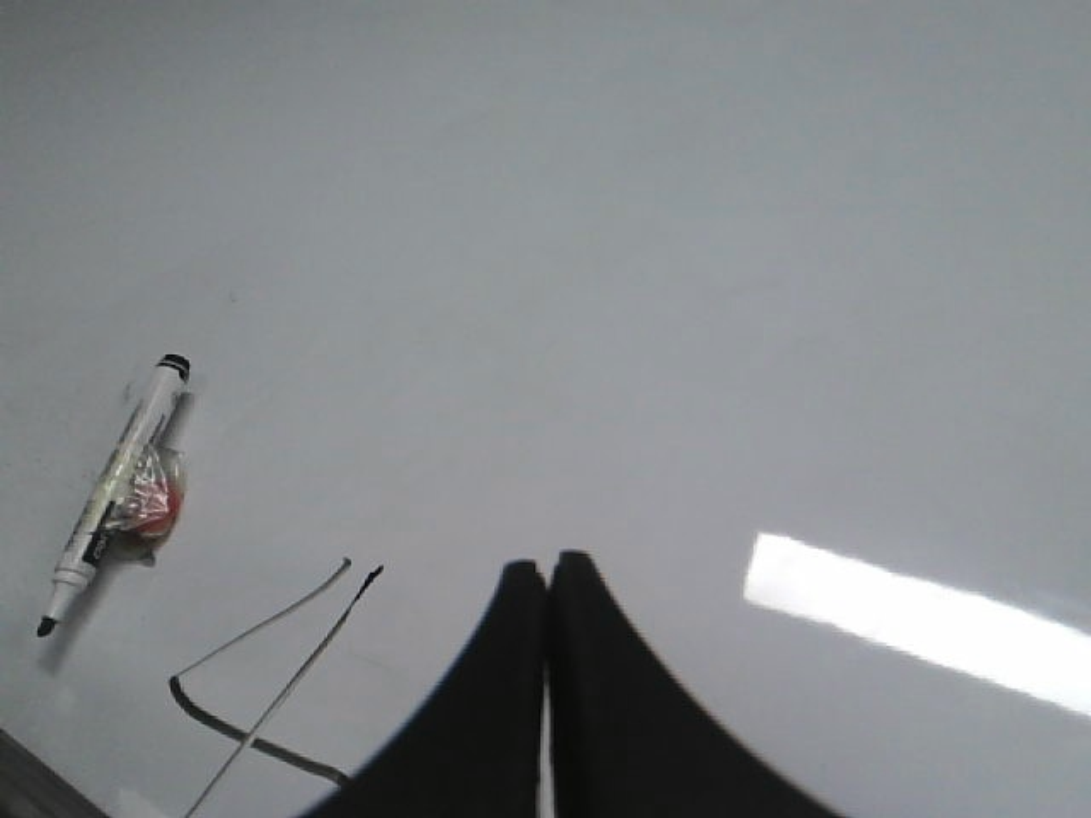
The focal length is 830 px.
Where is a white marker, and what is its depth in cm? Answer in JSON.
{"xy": [86, 549], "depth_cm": 35.6}
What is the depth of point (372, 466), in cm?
37.7
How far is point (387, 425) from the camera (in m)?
0.389
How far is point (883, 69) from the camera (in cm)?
44.5
